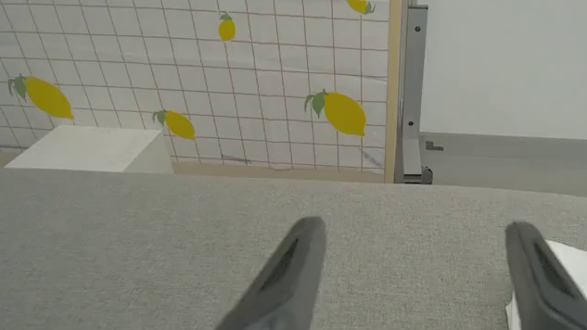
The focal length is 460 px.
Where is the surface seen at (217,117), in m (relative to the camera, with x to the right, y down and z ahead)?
(-0.146, -0.094, 0.978)

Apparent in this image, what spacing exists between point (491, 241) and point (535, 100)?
2.520ft

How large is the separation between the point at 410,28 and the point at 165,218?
0.712m

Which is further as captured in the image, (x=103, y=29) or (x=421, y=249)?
(x=103, y=29)

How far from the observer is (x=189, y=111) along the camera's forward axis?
986 millimetres

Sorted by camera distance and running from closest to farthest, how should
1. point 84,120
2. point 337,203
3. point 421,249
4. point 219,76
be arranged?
point 421,249, point 337,203, point 219,76, point 84,120

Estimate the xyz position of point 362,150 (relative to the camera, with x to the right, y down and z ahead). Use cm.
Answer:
(14.1, -3.0, 94.0)

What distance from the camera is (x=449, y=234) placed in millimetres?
348

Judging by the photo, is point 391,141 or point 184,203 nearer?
point 184,203

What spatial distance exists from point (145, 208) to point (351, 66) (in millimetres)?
544

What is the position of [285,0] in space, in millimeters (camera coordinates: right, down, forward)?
(-11, -282, 821)

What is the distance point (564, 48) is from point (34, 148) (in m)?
1.091

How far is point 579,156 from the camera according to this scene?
1087mm

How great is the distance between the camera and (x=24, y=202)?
42.9 cm

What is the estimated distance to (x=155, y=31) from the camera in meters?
0.909

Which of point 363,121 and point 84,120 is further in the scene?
point 84,120

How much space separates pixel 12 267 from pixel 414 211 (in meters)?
0.294

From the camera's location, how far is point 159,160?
102.1cm

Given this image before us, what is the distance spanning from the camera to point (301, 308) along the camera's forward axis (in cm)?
8.8

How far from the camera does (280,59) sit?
2.883ft

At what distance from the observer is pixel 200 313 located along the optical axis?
0.977 feet

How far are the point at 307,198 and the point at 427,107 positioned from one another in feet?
2.337

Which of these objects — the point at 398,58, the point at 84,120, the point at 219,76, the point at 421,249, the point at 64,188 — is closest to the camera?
the point at 421,249
